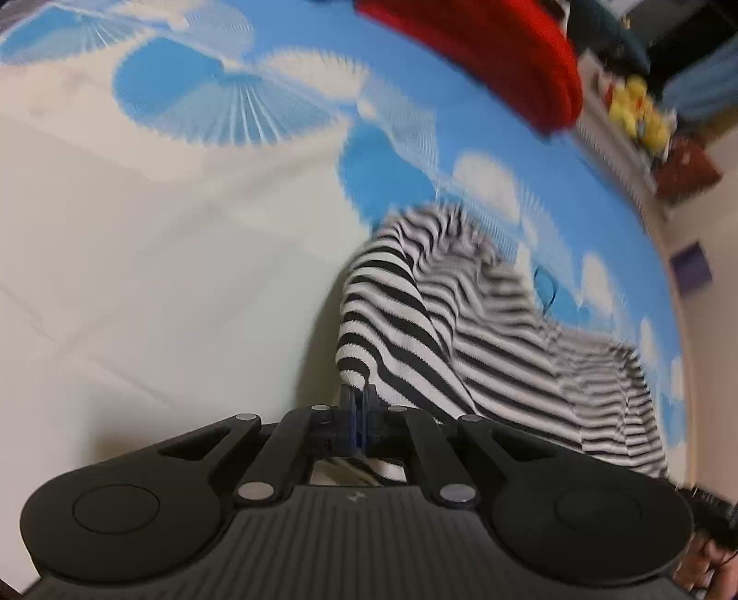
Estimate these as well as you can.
Checking: how far is the surface at (166, 96) from my camera right now?
(1) 29 mm
(2) 60 mm
(3) 126 mm
(4) 264 mm
4

Depth check: which is nearer the camera, the surface at (289, 139) or the surface at (557, 110)?
(1) the surface at (289, 139)
(2) the surface at (557, 110)
1

Can you tell if the surface at (533, 96) is more than 1400 mm away from the camera?
(1) Yes
(2) No
2

